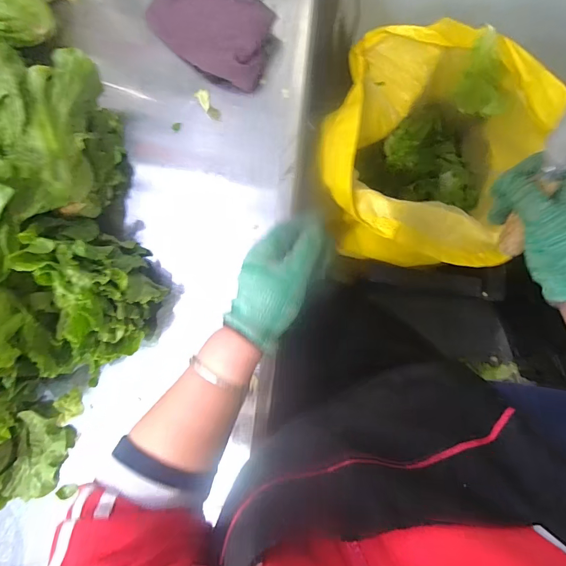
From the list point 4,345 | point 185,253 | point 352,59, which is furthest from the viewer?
point 185,253

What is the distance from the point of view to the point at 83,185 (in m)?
0.46

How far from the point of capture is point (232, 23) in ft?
1.57

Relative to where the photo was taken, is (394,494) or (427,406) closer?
(394,494)

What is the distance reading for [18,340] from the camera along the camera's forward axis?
0.43 meters

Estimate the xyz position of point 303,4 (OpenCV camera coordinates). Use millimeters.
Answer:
(27, -368, 492)

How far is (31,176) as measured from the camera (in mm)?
387

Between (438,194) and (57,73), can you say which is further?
(438,194)

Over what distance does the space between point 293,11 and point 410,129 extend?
0.36 m

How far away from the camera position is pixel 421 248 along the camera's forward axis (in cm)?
53.3

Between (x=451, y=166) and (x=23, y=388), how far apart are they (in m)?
0.84

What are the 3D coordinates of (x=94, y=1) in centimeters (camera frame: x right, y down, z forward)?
(-28.3, -42.3, 56.9)

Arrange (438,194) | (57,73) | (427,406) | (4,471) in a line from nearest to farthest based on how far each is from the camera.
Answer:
(427,406) < (57,73) < (4,471) < (438,194)

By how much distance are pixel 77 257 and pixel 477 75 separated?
59.4 centimetres

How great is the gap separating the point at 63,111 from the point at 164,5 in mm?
204

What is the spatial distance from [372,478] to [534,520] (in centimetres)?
8.3

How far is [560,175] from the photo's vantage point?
28.9cm

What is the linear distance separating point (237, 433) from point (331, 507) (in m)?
0.27

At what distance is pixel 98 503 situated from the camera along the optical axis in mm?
272

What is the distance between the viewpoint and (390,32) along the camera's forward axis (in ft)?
1.86

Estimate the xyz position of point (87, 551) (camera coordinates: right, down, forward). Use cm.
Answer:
(-12.7, 17.4, 25.6)

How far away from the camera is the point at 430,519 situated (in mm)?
205
